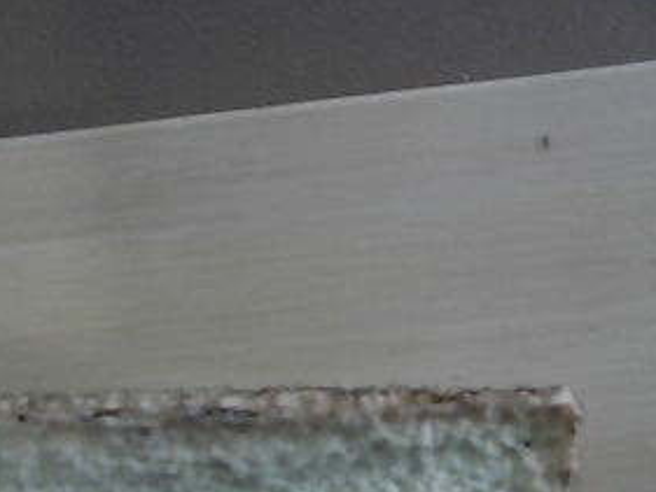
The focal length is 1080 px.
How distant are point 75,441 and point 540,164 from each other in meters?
0.079

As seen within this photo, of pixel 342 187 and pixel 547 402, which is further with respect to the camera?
pixel 342 187

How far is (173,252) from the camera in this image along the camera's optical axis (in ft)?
0.555

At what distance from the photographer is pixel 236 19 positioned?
18.1 cm

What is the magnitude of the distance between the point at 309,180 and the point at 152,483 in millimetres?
51

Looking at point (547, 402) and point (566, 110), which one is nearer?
point (547, 402)

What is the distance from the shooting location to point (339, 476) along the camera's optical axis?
14.7cm

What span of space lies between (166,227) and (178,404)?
3.1 cm

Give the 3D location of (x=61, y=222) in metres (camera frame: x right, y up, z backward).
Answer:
(-0.041, 0.003, -0.171)

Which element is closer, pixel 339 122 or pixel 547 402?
pixel 547 402

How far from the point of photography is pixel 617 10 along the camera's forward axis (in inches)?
6.87

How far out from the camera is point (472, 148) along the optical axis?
0.165 meters

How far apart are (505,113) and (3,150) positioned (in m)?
0.078

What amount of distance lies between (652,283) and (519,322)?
2.1 cm

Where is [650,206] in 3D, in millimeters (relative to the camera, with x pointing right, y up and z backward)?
(49, 6, -161)

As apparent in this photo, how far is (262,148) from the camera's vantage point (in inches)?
6.65

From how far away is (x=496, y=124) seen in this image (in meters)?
0.165

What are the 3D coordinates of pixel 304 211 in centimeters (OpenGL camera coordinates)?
(-0.4, 0.5, -16.7)

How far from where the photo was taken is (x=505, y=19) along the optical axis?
176 millimetres

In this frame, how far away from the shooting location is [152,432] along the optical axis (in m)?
0.150
